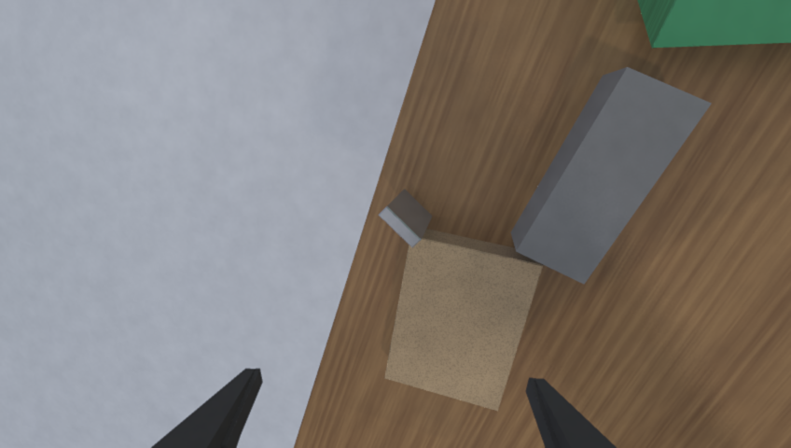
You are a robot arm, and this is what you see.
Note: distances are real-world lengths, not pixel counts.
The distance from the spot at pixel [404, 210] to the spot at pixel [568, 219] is 10.3 centimetres.
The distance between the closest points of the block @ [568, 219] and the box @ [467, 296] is 0.5 centimetres.
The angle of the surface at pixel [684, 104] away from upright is 90°.
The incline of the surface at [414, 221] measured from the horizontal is 90°.
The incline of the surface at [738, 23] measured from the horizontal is 44°.
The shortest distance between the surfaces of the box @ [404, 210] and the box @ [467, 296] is 0.4 centimetres.
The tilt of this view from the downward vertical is 20°.
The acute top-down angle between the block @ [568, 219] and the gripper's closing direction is 68°.
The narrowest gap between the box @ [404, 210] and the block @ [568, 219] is 6.0 centimetres.
